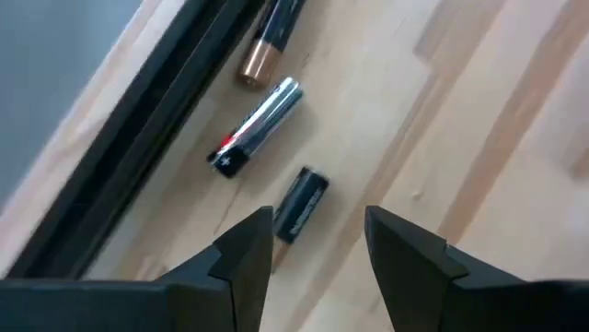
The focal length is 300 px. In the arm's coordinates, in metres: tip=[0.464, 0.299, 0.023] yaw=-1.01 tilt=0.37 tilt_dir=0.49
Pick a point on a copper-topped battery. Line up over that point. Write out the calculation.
Copper-topped battery: pixel (260, 63)
Where the gripper would land: (317, 211)
Offset right in the image ≈ -0.024 m
Offset up in the image ≈ 0.063 m
Image right, in the arm's axes = (cos(yaw), sin(yaw)) = (cos(-1.01), sin(-1.01)) = (0.532, -0.847)
Image up, in the arm's axes = (-sin(yaw), cos(yaw)) = (0.847, 0.532)
Move = offset right * image right + offset up * image up = -0.024 * (0.532, -0.847) + 0.063 * (0.847, 0.532) = (0.041, 0.054) m
New position = tip + move = (0.464, 0.299) + (0.041, 0.054) = (0.505, 0.353) m
Length of the move = sqrt(0.041^2 + 0.054^2) = 0.068 m
Lined up before the move (within 0.02 m)? 0.068 >= 0.02, so no
